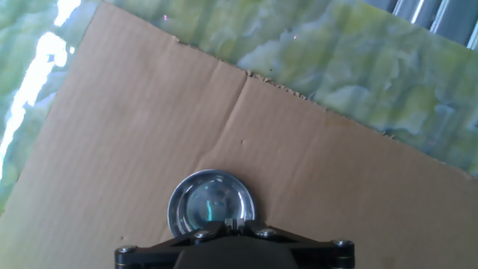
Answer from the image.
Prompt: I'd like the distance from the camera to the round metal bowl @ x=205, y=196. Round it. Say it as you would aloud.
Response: Thirty centimetres

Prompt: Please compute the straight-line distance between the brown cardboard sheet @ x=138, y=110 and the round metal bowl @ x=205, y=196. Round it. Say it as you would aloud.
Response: Ten centimetres

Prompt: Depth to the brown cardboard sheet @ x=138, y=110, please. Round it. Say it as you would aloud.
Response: Thirty-one centimetres

